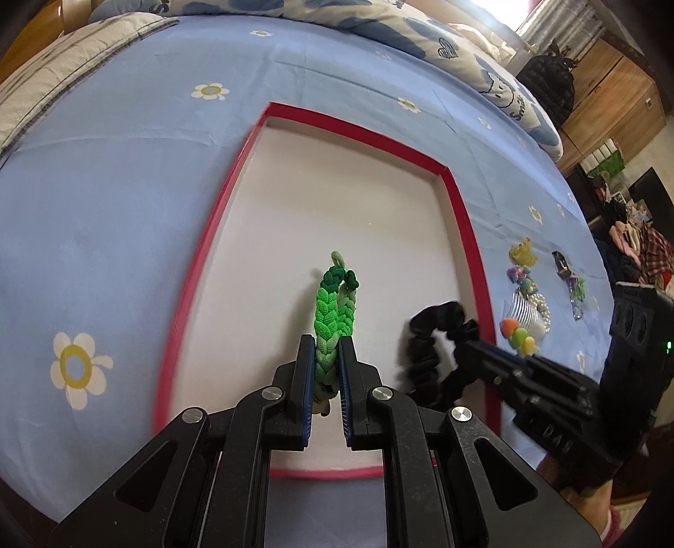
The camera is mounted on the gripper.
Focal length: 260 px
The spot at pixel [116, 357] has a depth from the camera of 10.8 cm.
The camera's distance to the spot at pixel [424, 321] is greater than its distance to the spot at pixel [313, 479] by 5.1 cm.
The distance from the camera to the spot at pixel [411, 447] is 5.3 cm.
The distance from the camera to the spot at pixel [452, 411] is 6.5 cm.
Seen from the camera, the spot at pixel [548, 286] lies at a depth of 30.3 cm.
